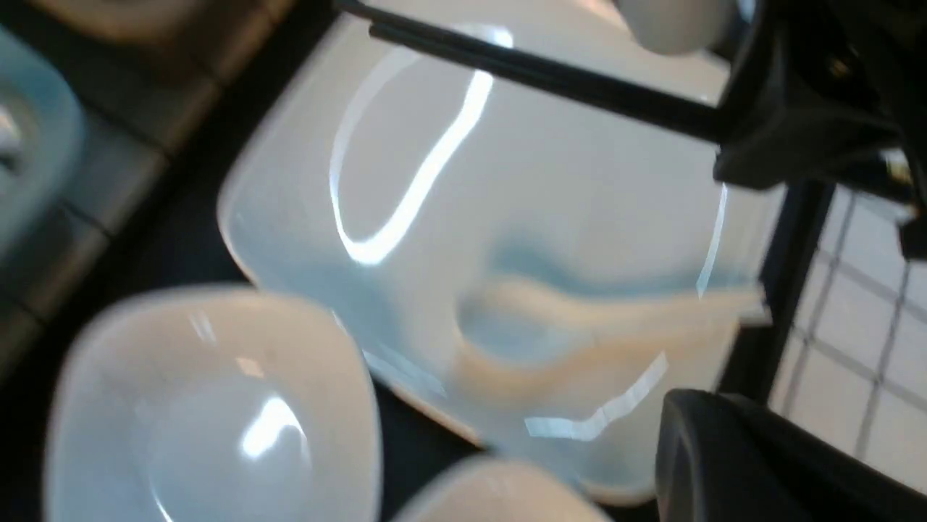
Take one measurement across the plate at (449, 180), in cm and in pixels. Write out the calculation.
Physical span: about 24.7 cm
Edges: (253, 138), (726, 355)
Span in the image = sqrt((726 - 253)^2 + (355 - 138)^2) = 520 px
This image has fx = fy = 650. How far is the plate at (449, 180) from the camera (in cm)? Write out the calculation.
Distance = focal length * physical span / span in the image = 650 * 24.7 / 520 = 30.9 cm
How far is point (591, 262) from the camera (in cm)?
32.2
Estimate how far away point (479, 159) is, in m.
0.330
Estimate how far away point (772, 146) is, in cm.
17.9
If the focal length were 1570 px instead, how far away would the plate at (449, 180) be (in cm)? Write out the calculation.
Distance = focal length * physical span / span in the image = 1570 * 24.7 / 520 = 74.6 cm
